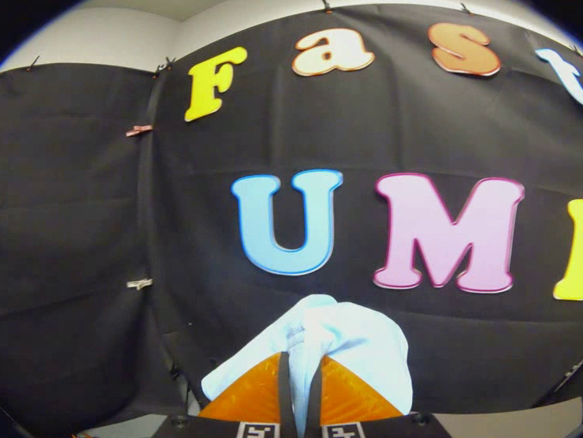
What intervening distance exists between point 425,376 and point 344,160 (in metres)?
0.71

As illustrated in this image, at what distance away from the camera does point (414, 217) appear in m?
0.55

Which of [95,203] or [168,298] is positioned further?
[168,298]

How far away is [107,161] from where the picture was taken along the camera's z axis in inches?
33.27

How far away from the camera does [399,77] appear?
0.54 m

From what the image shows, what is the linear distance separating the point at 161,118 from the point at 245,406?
1.21 metres

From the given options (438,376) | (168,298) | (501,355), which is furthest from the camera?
(168,298)

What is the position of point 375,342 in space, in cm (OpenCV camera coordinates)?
(5.1, 8.5, 13.4)

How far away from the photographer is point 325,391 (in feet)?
0.28

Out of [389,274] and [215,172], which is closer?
[389,274]

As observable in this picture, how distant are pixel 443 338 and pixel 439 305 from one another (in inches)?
4.31

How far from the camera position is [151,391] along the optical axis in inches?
34.32

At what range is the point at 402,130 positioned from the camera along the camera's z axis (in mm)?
550

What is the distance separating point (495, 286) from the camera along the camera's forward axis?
0.45 m

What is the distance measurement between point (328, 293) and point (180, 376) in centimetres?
99.5

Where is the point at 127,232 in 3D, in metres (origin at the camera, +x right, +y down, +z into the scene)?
(-0.684, 0.041, 0.920)

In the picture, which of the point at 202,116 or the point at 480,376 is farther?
the point at 202,116

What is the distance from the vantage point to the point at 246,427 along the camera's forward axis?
0.182 ft

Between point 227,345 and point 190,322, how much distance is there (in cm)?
20.8

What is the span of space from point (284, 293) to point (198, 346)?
58.4cm

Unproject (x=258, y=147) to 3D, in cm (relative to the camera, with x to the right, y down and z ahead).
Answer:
(-10.0, -24.5, 73.5)

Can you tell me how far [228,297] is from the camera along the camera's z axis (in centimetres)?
81.8

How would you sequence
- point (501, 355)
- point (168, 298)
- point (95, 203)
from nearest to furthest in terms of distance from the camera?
point (501, 355) → point (95, 203) → point (168, 298)
